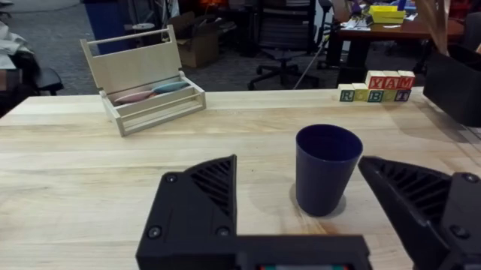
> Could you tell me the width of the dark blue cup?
Approximately 0.062 m.
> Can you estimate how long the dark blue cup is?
Approximately 0.112 m.
